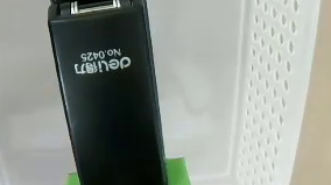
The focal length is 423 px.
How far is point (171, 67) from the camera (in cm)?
28.7
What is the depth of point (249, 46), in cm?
27.5
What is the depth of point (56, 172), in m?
0.321
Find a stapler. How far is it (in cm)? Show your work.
Location: (111, 135)
Edges: (71, 145), (161, 133)
Size in pixels = sqrt((161 - 71)**2 + (145 - 133)**2) = 91 px
Physical size ~ 2.7 cm
Distance = focal length * physical size / size in pixels = 423 * 2.7 / 91 = 12.6 cm
